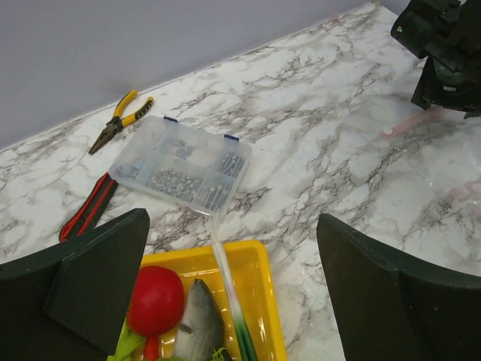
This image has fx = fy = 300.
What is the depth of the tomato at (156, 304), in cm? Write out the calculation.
Actual size ≈ 7.8 cm
Opposite edges: (149, 336), (166, 269)
Apparent size = √((166 − 149)² + (336 − 269)²) = 69 px
Depth = focal length × actual size / apparent size = 300 × 7.8 / 69 = 33.9 cm
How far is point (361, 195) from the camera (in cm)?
48.6
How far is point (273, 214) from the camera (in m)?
0.472
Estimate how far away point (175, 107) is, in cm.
59.3
